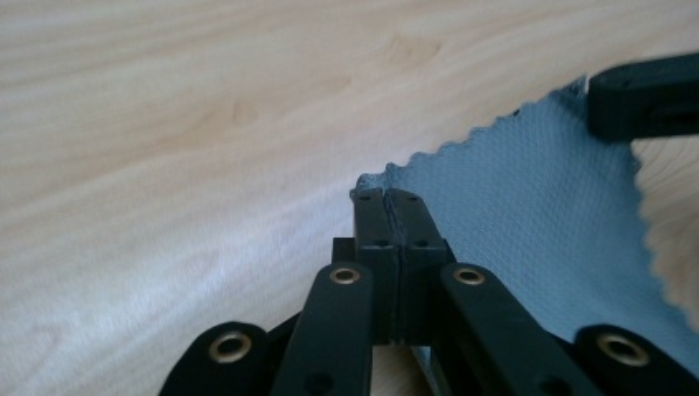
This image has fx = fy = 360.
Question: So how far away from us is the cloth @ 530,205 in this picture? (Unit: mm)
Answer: 138

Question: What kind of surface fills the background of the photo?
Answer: It is a light-coloured surface with a wood-grain pattern.

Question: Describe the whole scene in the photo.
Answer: A black gripper with brass-coloured pivots reaches in from the bottom, its jaws closed at the corner of a blue cloth with a jagged edge. The cloth lies over a pale wood-grain surface. Another black, rounded piece comes in from the right and meets the cloth near another corner.

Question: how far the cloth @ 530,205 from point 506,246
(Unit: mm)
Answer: 21

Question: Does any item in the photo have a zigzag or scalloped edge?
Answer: Yes, one does.

